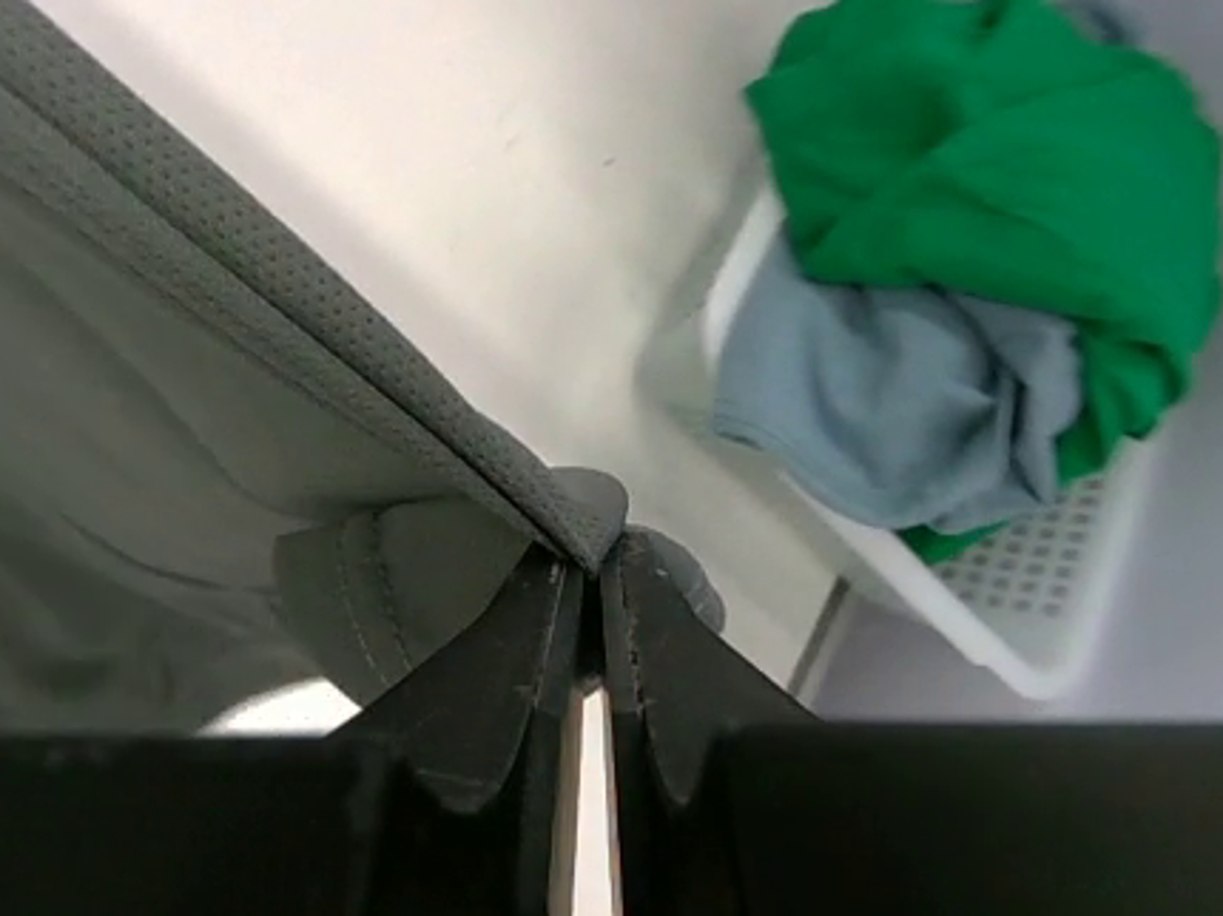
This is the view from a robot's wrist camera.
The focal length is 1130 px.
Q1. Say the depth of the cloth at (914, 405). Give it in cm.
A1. The estimated depth of the cloth at (914, 405) from the camera is 39.0 cm.

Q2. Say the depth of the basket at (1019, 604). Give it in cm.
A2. The estimated depth of the basket at (1019, 604) from the camera is 53.6 cm.

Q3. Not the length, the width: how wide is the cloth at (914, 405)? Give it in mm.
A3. The cloth at (914, 405) has a width of 85 mm.

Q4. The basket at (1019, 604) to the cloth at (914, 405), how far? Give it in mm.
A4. Straight-line distance, the basket at (1019, 604) to the cloth at (914, 405): 199 mm.

